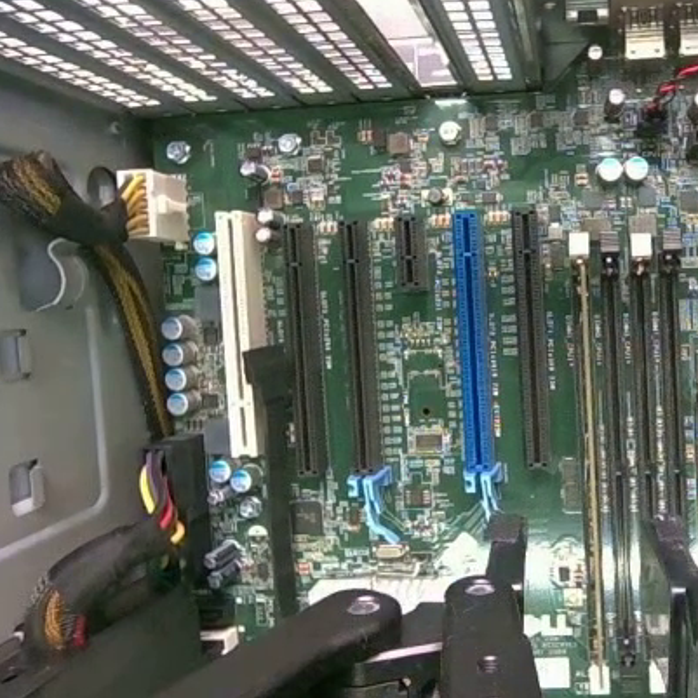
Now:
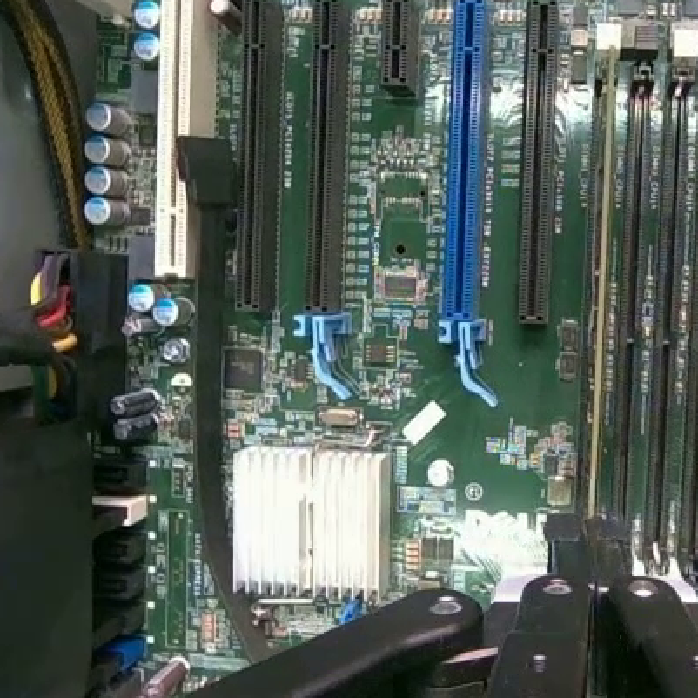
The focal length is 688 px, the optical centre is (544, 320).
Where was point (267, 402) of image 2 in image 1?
[328, 543]
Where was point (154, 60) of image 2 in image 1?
[212, 280]
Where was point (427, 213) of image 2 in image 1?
[445, 381]
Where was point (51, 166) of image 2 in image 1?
[136, 370]
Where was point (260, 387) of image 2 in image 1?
[321, 531]
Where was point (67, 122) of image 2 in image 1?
[148, 338]
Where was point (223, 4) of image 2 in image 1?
[266, 233]
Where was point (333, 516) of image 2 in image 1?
hidden
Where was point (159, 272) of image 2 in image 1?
[235, 453]
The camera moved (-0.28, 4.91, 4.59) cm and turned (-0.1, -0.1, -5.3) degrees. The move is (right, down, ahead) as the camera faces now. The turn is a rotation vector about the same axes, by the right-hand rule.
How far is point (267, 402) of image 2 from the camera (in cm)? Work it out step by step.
Same point in image 1: (328, 543)
Lens distortion: small
With the camera's turn undone = (328, 543) rotated by (0.1, 0.1, 5.3) degrees = (310, 521)
Disparity in y = 521 - 402 = 119 px
Pixels from centre = 521 - 320 = 201 px
Depth = (focal length × move down - pixels from centre × move ahead) / disparity = (688 × 4.91 - 201 × 4.59) / 119 = (3378.08 - 922.59) / 119 = 2455.49 / 119 = 20.6 cm
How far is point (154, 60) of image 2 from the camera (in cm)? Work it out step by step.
Same point in image 1: (212, 280)
Lens distortion: small
With the camera's turn undone = (212, 280) rotated by (0.1, 0.1, 5.3) degrees = (219, 248)
Disparity in y = 248 - 60 = 188 px
Pixels from centre = 248 - 320 = -72 px
Depth = (focal length × move down - pixels from centre × move ahead) / disparity = (688 × 4.91 - (-72) × 4.59) / 188 = (3378.08 - (-330.48)) / 188 = 3708.56 / 188 = 19.7 cm
